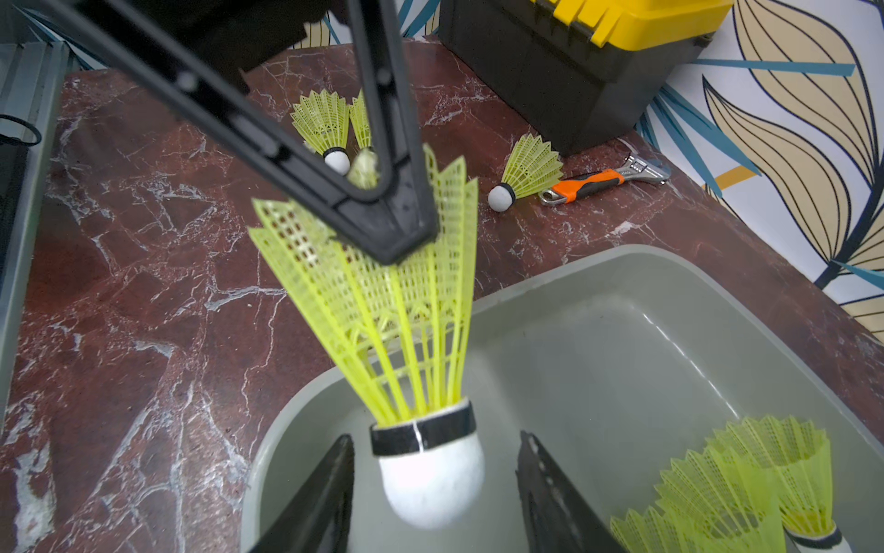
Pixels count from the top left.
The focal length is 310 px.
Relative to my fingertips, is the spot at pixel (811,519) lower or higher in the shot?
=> lower
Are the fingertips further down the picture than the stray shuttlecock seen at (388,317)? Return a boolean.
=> true
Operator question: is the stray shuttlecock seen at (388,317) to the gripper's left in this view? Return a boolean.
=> true
